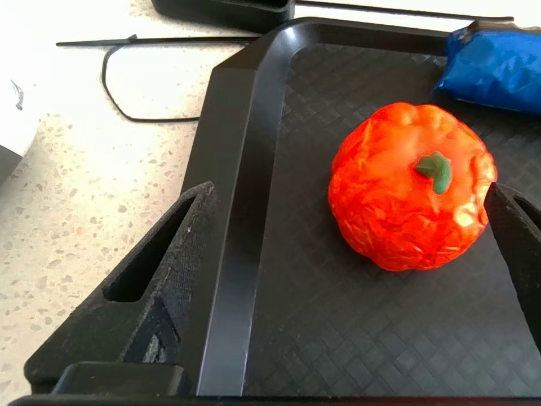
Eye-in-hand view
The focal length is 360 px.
If this photo were flipped vertically, top to bottom, would the orange-red pepper-like fruit @ (412, 167) be on the left or right side of the blue packet @ (535, 71)? Left
Scanning the photo from top to bottom, do you reach the blue packet @ (535, 71) before the orange-red pepper-like fruit @ (412, 167)? Yes
If the camera image is displayed rotated a half-turn, which side, right or left, would the blue packet @ (535, 71) be on relative to the orange-red pepper-like fruit @ (412, 167)? Left
Which of the blue packet @ (535, 71) or the orange-red pepper-like fruit @ (412, 167) would a wiper moving downward from the image's top border reach sooner? The blue packet
